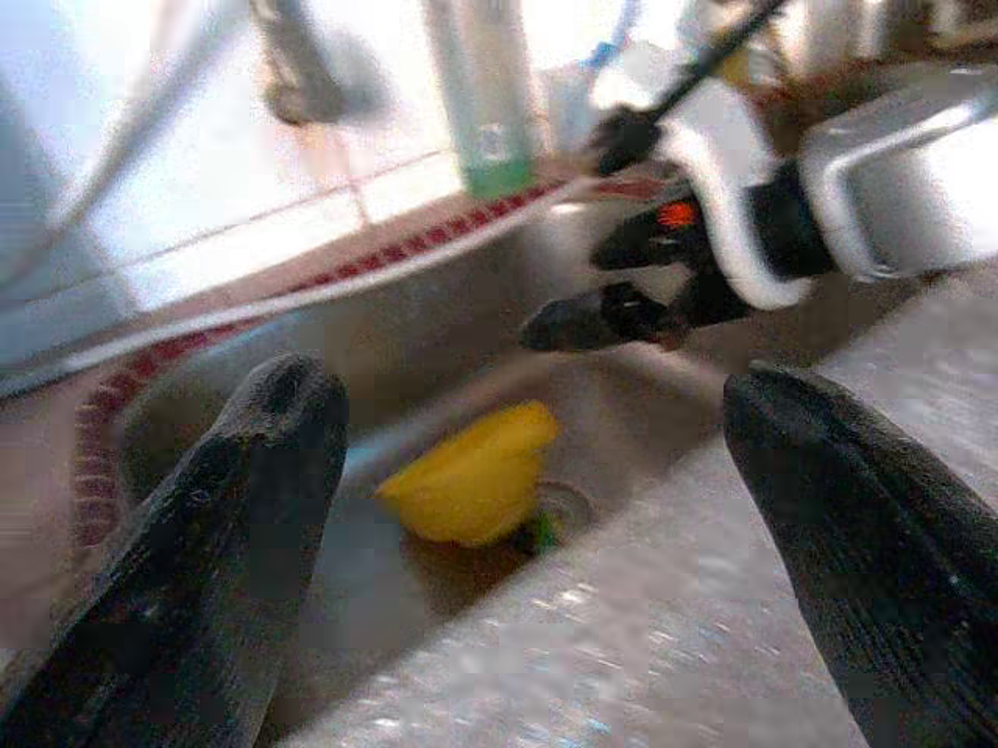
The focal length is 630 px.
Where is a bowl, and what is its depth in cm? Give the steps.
Position in the image: (468, 477)
Edge pixels: (452, 436), (514, 529)
Apparent span = sqrt((514 - 452)^2 + (529 - 436)^2) = 112 px
True span ≈ 7.4 cm
Depth = focal length * true span / apparent span = 630 * 7.4 / 112 = 41.6 cm
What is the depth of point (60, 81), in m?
0.389
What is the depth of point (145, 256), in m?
0.445
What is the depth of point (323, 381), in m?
0.093
